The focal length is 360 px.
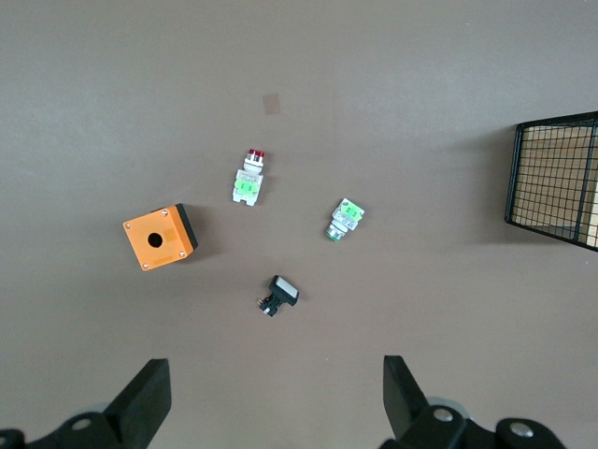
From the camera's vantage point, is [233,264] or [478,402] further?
[478,402]

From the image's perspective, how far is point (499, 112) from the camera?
0.551 meters

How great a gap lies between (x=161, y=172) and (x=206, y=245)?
0.135 m

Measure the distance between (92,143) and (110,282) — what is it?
0.742 feet

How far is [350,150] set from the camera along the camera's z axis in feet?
1.839

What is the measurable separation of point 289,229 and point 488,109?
0.358 meters

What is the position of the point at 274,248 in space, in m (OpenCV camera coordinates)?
(-0.045, 0.032, 0.591)

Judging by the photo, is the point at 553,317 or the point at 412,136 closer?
the point at 412,136

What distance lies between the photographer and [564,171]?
1.611 ft

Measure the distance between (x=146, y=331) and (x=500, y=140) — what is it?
658 millimetres

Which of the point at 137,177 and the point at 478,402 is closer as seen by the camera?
the point at 137,177

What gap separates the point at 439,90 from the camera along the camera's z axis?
1.785 feet

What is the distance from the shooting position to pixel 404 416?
0.120m

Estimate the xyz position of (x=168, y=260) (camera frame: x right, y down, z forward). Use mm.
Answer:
(-195, 47, 530)

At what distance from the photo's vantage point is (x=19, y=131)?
55.0 cm

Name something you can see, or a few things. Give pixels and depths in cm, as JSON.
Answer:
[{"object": "table there", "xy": [275, 392], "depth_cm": 64.3}]

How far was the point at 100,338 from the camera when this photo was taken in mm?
619

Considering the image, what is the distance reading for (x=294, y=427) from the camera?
0.657 metres
